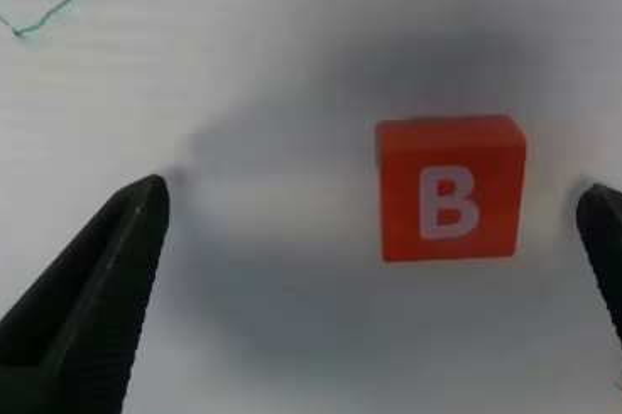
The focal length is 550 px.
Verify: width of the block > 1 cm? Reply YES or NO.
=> YES.
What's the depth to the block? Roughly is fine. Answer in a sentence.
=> Looking through the camera, the block is about 11 cm away.
